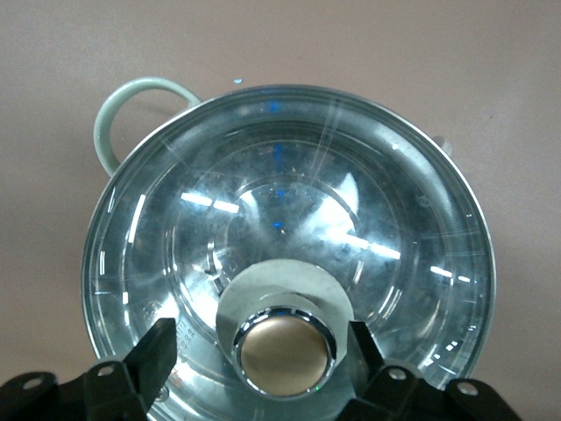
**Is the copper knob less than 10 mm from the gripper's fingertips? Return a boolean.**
false

